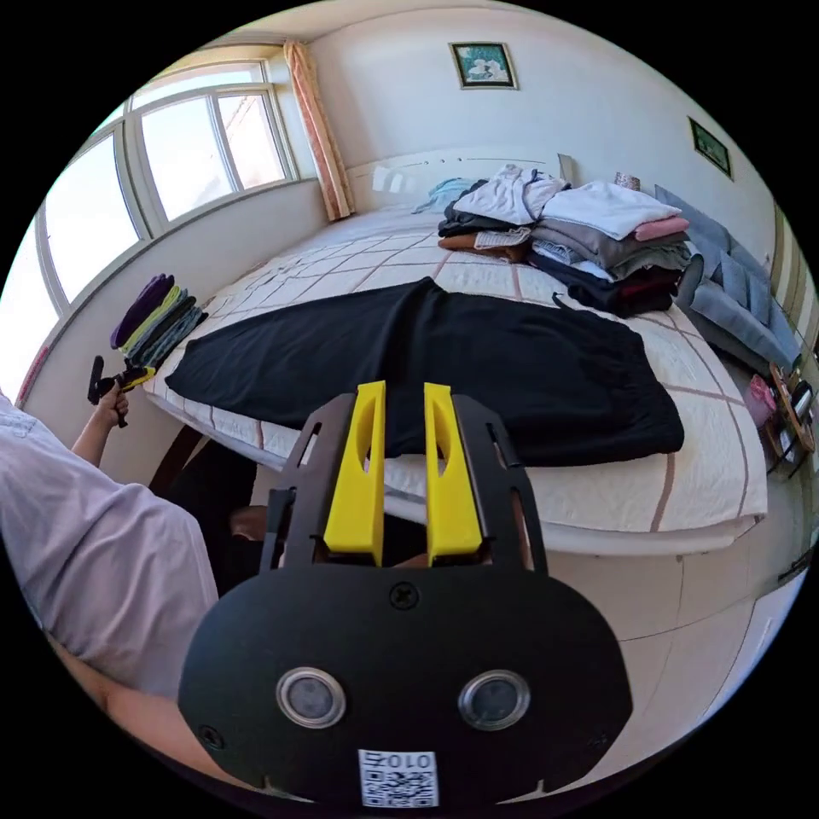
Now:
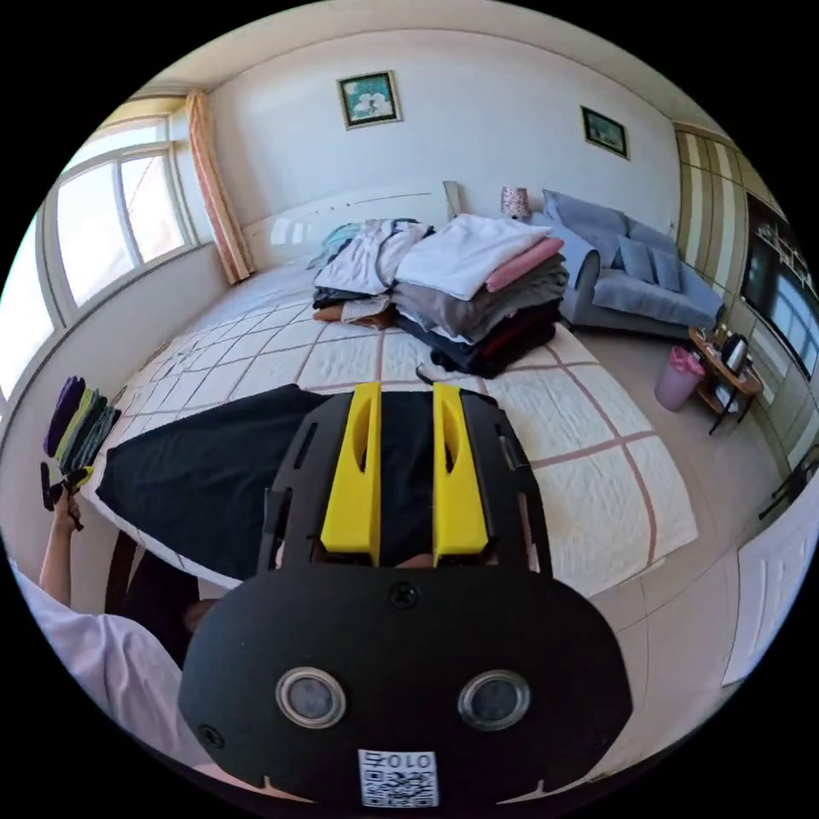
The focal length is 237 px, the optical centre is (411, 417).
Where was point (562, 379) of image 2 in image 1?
[680, 339]
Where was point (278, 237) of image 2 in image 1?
[378, 185]
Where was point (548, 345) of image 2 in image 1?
[667, 312]
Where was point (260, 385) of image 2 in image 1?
[389, 283]
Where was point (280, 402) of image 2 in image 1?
[424, 291]
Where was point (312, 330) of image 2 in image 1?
[438, 254]
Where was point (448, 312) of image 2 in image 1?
[601, 246]
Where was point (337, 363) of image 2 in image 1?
[472, 278]
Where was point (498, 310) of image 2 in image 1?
[638, 259]
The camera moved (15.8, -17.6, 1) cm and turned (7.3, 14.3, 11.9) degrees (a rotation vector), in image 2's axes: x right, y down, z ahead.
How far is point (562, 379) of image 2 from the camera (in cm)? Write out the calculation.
Same point in image 1: (680, 339)
Lens distortion: too large to triangulate
Depth ≈ 50.9 cm
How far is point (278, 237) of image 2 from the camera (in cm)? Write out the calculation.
Same point in image 1: (378, 185)
Lens distortion: too large to triangulate
Depth ≈ 183.0 cm
